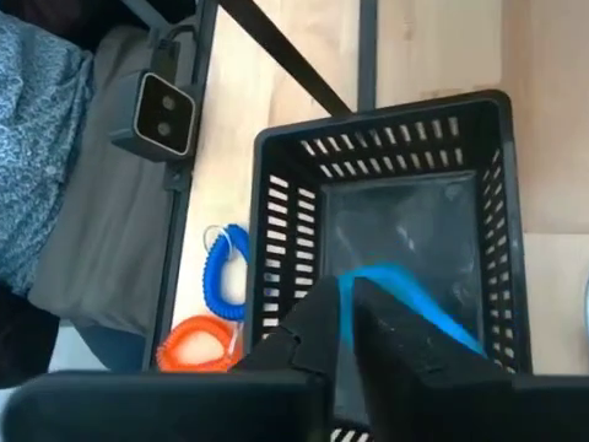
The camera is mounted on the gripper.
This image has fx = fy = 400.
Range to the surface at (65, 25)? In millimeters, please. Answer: Maybe 595 millimeters.
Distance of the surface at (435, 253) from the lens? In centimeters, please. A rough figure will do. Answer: I'd say 20 centimeters.
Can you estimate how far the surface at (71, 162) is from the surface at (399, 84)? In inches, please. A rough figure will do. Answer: Close to 20 inches.
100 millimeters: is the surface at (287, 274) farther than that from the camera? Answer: Yes
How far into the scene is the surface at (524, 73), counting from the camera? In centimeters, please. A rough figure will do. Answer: It's 20 centimeters away.
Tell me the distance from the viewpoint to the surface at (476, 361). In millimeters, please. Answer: Maybe 61 millimeters.
